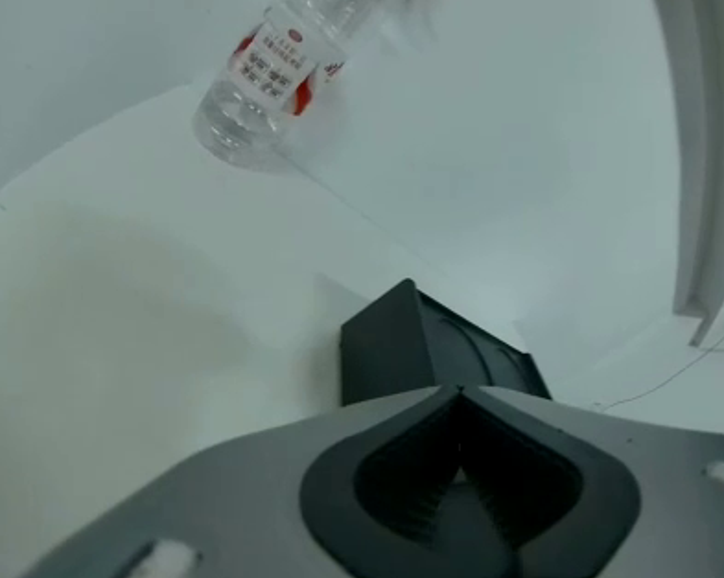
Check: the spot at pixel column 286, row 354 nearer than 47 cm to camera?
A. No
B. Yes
B
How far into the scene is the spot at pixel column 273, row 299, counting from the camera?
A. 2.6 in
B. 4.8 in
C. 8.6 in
C
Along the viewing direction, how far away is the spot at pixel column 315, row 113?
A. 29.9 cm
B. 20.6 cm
A
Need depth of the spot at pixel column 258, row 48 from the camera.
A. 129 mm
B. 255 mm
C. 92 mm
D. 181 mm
D
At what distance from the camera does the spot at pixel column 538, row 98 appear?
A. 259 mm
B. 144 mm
A
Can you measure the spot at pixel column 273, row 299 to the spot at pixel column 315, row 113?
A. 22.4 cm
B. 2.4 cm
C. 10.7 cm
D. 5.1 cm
A
